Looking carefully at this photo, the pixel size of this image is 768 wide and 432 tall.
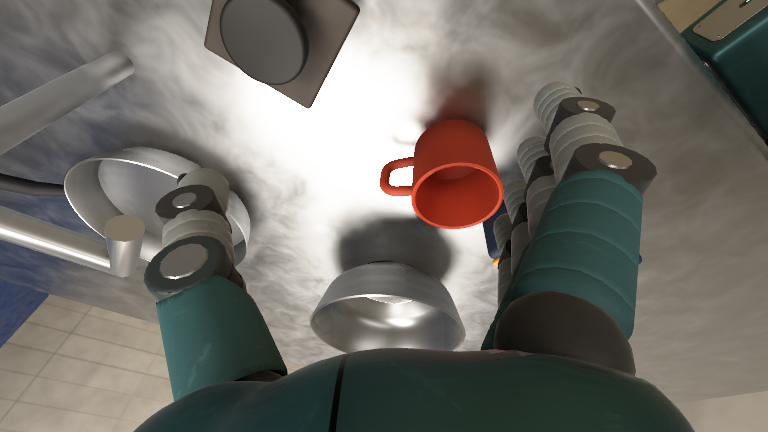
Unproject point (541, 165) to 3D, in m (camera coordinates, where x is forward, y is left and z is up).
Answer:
(0.115, -0.059, 0.019)

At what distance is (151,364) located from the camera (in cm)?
246.5

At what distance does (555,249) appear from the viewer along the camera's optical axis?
0.180 feet

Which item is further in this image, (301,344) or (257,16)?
(301,344)

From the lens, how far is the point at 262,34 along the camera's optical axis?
244mm

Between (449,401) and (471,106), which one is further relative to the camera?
(471,106)

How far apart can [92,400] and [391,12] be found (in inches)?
125.82

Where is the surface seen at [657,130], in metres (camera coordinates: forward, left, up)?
(0.327, -0.291, 0.091)

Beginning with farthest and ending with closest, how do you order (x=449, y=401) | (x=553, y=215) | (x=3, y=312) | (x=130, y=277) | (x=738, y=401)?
(x=738, y=401) > (x=3, y=312) > (x=130, y=277) > (x=553, y=215) > (x=449, y=401)

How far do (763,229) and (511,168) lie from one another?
0.367 metres

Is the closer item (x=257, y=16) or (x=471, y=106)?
(x=257, y=16)

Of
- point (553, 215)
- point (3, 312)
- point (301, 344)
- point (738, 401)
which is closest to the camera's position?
point (553, 215)

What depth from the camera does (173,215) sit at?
0.111m

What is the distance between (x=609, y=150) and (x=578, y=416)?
69 millimetres

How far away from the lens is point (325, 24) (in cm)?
26.7

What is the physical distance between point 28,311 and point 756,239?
2647 millimetres

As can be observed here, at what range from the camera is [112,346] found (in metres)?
2.397

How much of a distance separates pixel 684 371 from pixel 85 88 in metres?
1.255

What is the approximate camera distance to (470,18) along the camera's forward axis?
0.268 metres

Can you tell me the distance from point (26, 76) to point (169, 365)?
0.476 metres

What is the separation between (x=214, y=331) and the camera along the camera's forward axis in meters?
0.076

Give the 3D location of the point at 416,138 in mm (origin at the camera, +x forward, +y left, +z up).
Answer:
(358, -38, 90)

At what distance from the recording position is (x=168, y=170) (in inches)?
14.58
